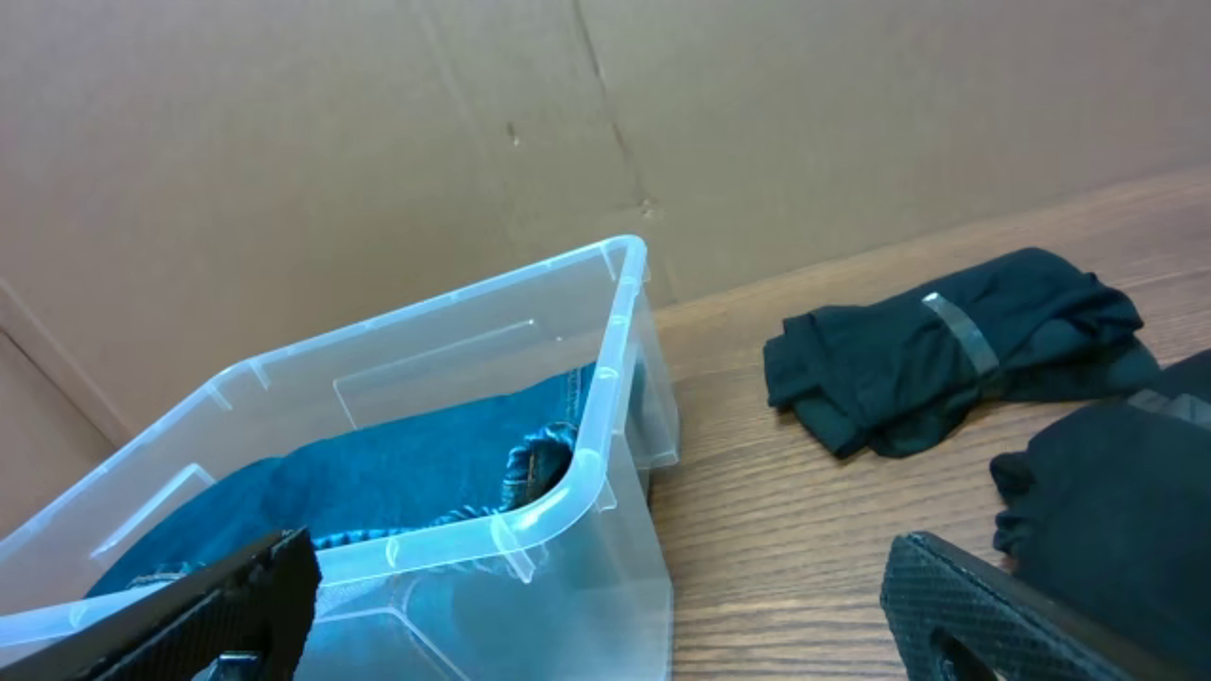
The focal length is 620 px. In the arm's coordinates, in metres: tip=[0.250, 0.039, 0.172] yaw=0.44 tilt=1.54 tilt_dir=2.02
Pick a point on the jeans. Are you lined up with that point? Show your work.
Jeans: pixel (451, 464)
Spot straight below the gripper: below the image
Error right in the image: about -0.155 m
Error up in the image: about 0.248 m
Image right, in the arm's axes = (cos(yaw), sin(yaw)) = (cos(0.44), sin(0.44)) = (0.905, 0.426)
Image up, in the arm's axes = (-sin(yaw), cos(yaw)) = (-0.426, 0.905)
Move = error right * image right + error up * image up = -0.155 * (0.905, 0.426) + 0.248 * (-0.426, 0.905) = (-0.246, 0.158) m
New position = tip + move = (0.250, 0.039) + (-0.246, 0.158) = (0.004, 0.197) m
Distance to move = sqrt((-0.246)^2 + 0.158^2) = 0.292 m
Lined up (within 0.02 m)? 0.292 >= 0.02, so no
